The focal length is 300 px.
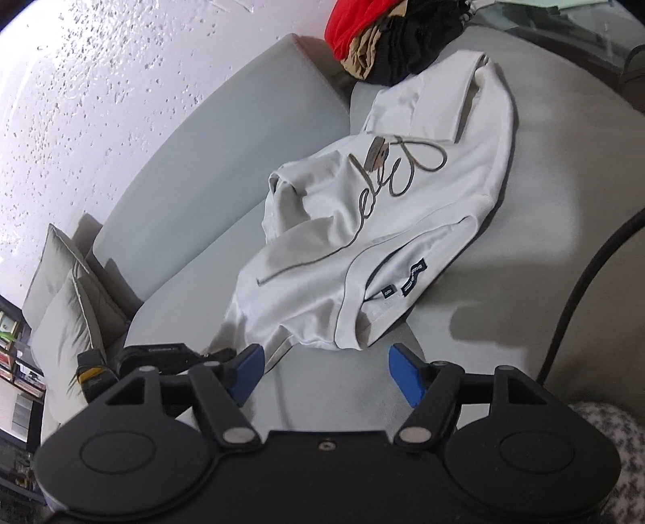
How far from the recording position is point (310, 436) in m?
0.05

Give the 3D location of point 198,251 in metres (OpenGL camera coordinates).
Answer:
(-0.306, 0.058, -0.697)

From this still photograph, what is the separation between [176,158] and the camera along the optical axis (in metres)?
0.56

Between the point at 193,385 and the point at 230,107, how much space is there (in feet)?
1.91

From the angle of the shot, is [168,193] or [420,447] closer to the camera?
[420,447]

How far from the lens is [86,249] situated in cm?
78.8

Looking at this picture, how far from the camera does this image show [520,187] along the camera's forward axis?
180 millimetres

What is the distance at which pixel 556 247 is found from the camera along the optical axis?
0.15 meters

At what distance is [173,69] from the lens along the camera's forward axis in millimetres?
504

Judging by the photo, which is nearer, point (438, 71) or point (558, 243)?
point (558, 243)

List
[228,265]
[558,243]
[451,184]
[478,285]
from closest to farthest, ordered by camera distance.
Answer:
[558,243] → [478,285] → [451,184] → [228,265]

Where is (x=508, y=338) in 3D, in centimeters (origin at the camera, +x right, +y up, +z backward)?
(11.4, -3.9, -15.6)

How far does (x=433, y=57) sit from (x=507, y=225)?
31.8 centimetres

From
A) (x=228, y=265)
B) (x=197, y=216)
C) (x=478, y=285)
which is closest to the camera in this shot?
(x=478, y=285)

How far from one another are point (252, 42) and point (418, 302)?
0.63 m

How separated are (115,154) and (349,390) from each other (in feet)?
2.69

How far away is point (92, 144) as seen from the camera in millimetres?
584

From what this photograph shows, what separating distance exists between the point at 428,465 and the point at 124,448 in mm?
54

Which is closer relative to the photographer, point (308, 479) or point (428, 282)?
point (308, 479)

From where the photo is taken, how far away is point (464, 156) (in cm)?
23.6

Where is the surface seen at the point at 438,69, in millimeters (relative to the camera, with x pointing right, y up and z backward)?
(146, 257, -292)

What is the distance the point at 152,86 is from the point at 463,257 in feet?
2.41

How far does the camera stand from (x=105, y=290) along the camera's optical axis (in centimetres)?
78.3
